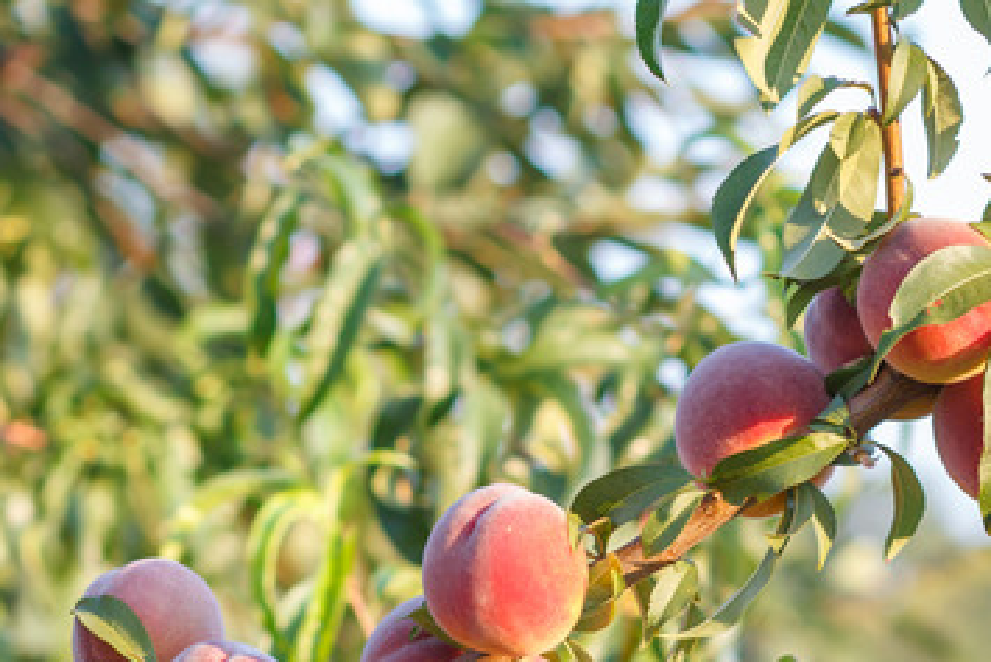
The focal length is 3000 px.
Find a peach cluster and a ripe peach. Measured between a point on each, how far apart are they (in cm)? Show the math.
Peach cluster: at (919, 353), depth ≈ 119.4 cm
Ripe peach: at (506, 571), depth ≈ 124.2 cm
Difference in the image plane ≈ 18.3 cm
Depth difference = 124.2 - 119.4 = 4.8 cm
Straight-line distance = sqrt(difference in the image plane^2 + depth difference^2) = sqrt(18.3^2 + 4.8^2) = 18.9 cm
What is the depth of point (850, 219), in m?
1.22
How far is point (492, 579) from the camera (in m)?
1.25
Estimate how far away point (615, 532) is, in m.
1.28
